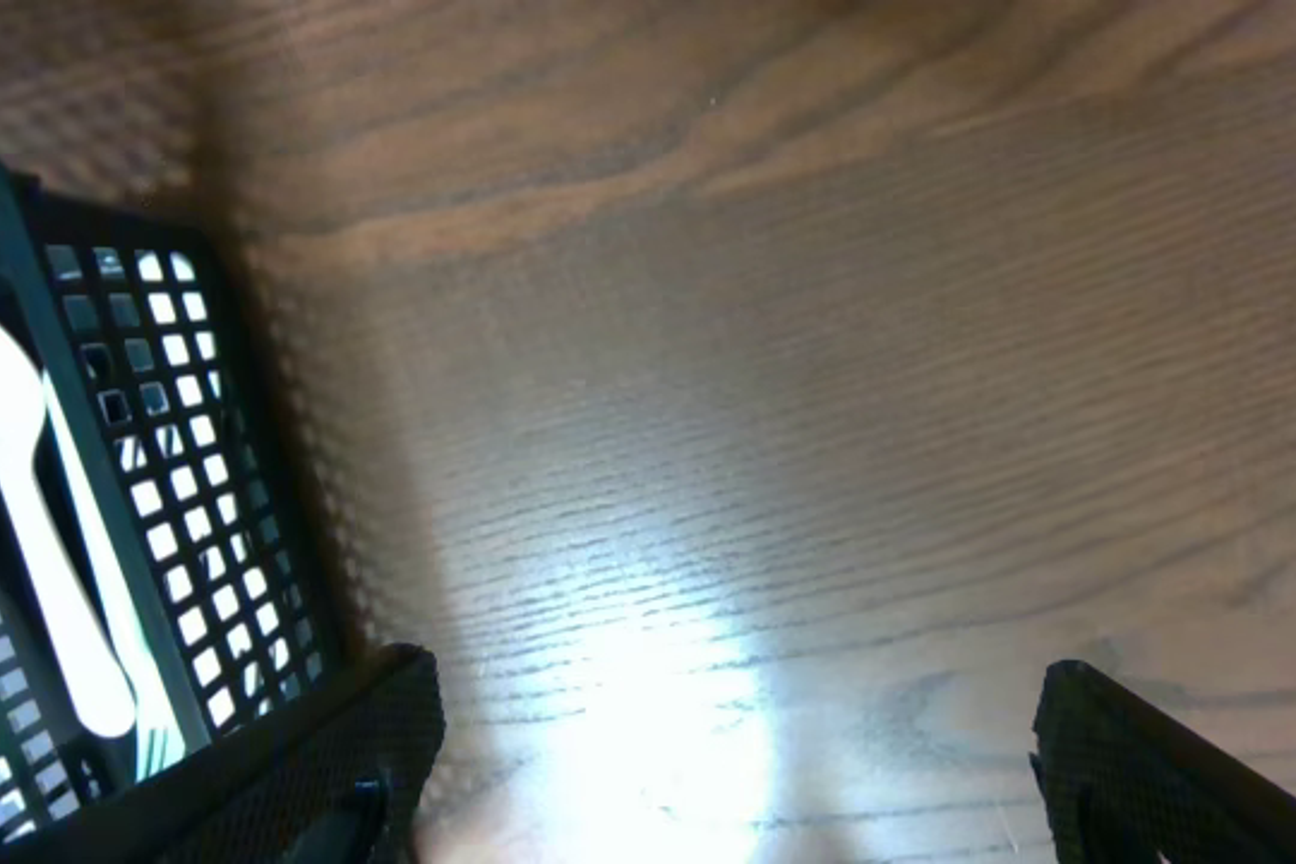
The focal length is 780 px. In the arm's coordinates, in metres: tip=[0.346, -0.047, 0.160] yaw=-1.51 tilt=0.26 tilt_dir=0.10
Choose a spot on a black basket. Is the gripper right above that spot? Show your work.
Black basket: pixel (97, 277)
Where the gripper would land: (740, 447)
Error right in the picture ≈ -0.163 m
Error up in the picture ≈ 0.055 m
Picture right, in the arm's axes = (cos(yaw), sin(yaw)) = (cos(-1.51), sin(-1.51)) = (0.061, -0.998)
Picture up, in the arm's axes = (-sin(yaw), cos(yaw)) = (0.998, 0.061)
Move = error right × picture right + error up × picture up = -0.163 × (0.061, -0.998) + 0.055 × (0.998, 0.061) = (0.045, 0.166) m
Goal = tip + move = (0.346, -0.047) + (0.045, 0.166) = (0.391, 0.119) m
Length of the move = √(0.045² + 0.166²) = 0.172 m
Lined up (within 0.02 m)? 0.172 ≥ 0.02, so no
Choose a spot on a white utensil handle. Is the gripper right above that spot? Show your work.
White utensil handle: pixel (92, 673)
Where the gripper would land: (740, 447)
Error right in the picture ≈ -0.229 m
Error up in the picture ≈ -0.082 m
Picture right, in the arm's axes = (cos(yaw), sin(yaw)) = (cos(-1.51), sin(-1.51)) = (0.061, -0.998)
Picture up, in the arm's axes = (-sin(yaw), cos(yaw)) = (0.998, 0.061)
Move = error right × picture right + error up × picture up = -0.229 × (0.061, -0.998) + (-0.082) × (0.998, 0.061) = (-0.096, 0.224) m
Goal = tip + move = (0.346, -0.047) + (-0.096, 0.224) = (0.250, 0.177) m
Length of the move = √((-0.096)² + 0.224²) = 0.244 m
Lined up (within 0.02 m)? 0.244 ≥ 0.02, so no
